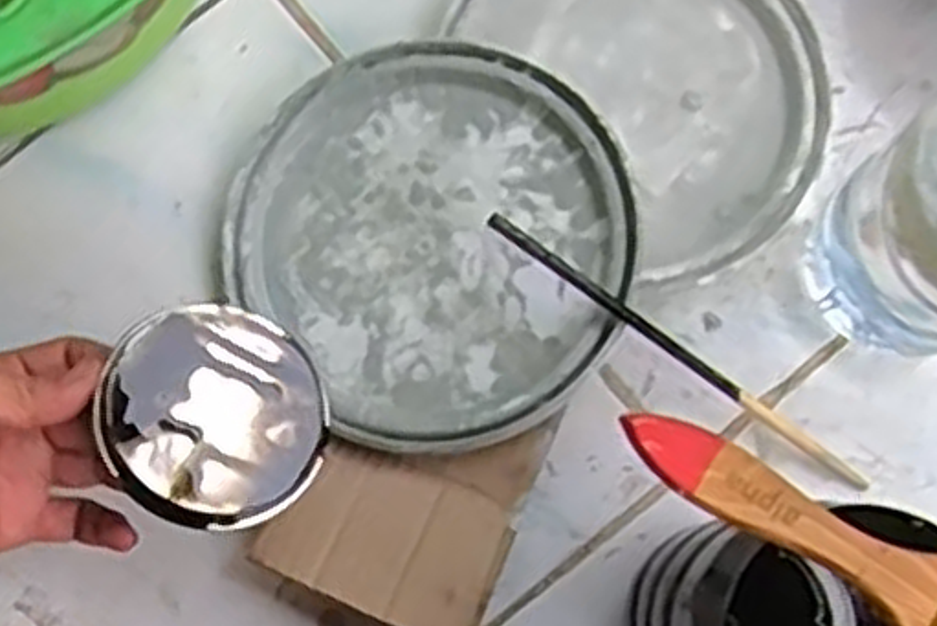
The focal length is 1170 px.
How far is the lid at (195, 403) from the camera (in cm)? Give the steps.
Edges: (90, 417), (329, 417)
True size ≈ 8.9 cm
Size in pixels = 329 - 90 = 239 px
Depth = focal length × true size / size in pixels = 1170 × 8.9 / 239 = 43.6 cm
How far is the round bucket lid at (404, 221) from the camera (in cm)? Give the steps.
Edges: (221, 245), (638, 245)
True size ≈ 18.0 cm
Size in pixels = 638 - 221 = 417 px
Depth = focal length × true size / size in pixels = 1170 × 18.0 / 417 = 50.5 cm
